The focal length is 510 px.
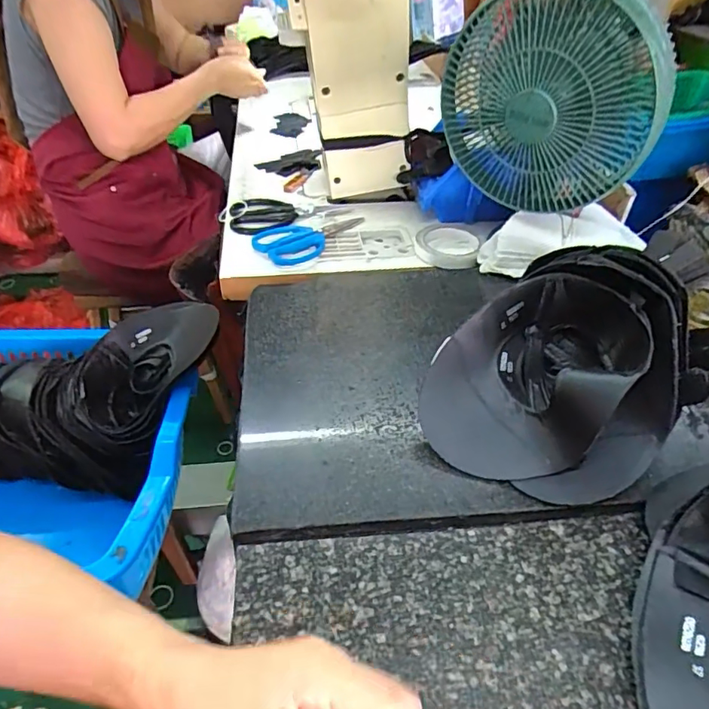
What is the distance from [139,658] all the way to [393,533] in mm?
208

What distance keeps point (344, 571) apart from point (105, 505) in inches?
20.54

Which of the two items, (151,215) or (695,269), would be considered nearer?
(695,269)

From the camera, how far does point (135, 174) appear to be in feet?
3.406

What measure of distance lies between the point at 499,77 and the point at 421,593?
1.808 ft

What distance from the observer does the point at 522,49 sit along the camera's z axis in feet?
1.821

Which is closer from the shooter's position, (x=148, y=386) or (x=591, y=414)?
(x=591, y=414)

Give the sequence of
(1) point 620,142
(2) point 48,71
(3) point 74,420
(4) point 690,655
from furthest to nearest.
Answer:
(2) point 48,71, (3) point 74,420, (1) point 620,142, (4) point 690,655

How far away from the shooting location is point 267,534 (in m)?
0.389

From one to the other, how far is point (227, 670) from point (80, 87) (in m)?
1.045

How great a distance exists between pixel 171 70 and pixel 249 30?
53.8 centimetres

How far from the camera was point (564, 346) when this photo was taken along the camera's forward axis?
529mm

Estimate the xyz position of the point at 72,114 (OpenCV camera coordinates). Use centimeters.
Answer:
(-52.7, -44.7, 96.8)

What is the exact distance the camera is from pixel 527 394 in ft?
1.531

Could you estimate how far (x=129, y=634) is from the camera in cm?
23.8

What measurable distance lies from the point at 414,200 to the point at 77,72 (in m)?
0.645

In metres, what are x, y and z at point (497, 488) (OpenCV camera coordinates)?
(0.119, 0.112, 0.427)

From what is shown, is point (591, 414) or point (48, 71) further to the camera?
point (48, 71)

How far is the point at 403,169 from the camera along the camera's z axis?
0.832 m

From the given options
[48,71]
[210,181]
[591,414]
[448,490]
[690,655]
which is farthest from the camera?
[210,181]

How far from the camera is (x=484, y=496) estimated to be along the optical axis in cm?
42.3

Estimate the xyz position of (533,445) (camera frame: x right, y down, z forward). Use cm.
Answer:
(15.1, 7.8, 43.5)

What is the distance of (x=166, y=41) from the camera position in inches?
50.65
